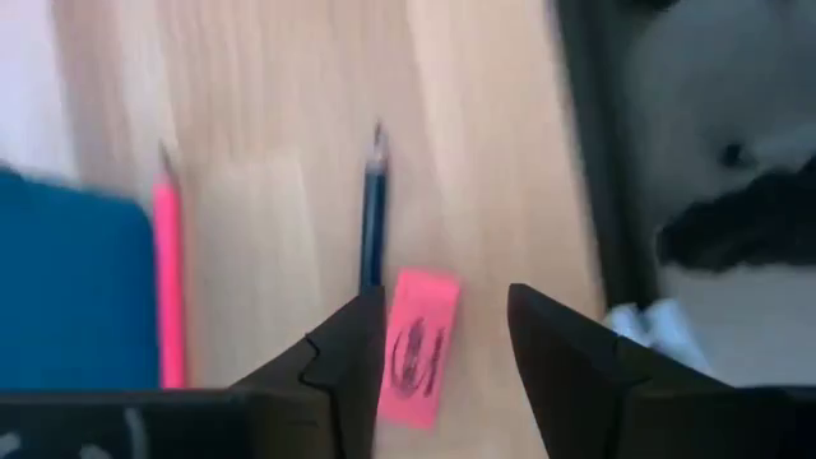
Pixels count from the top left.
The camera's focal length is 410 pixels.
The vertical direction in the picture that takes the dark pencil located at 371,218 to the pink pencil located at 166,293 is down.
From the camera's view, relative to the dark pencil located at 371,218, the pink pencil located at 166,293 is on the left.
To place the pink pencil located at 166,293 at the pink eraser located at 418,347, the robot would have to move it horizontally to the right in the image.
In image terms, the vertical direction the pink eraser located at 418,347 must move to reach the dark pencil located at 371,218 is up.
